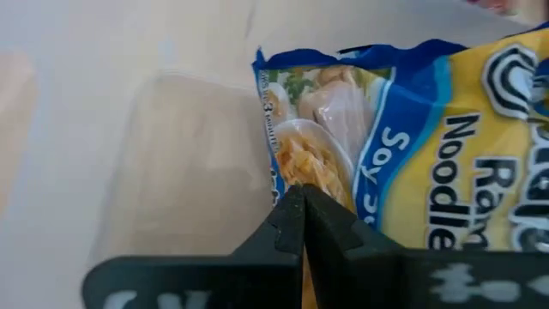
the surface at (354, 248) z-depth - 6.1cm.
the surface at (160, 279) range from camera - 3.7cm.
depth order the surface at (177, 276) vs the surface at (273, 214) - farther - The surface at (273, 214).
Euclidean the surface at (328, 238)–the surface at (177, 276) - 4.5cm.
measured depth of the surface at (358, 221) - 7.4cm.
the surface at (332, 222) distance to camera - 7.5cm.
